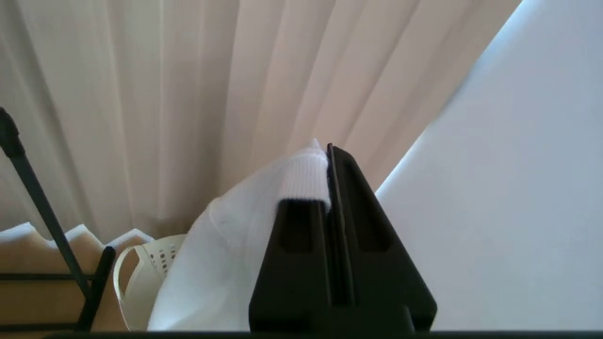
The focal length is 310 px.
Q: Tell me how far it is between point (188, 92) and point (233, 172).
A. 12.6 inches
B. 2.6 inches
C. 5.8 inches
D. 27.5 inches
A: A.
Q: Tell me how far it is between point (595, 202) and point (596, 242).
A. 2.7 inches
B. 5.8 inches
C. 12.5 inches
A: A.
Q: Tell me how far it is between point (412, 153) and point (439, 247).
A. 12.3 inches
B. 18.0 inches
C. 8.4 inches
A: A.
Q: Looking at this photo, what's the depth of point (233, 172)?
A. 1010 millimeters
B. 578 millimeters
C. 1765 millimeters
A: A.
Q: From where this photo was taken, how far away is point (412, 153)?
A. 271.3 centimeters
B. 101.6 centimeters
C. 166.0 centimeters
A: B.
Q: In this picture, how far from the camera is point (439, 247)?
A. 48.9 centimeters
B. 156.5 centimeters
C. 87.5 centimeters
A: C.
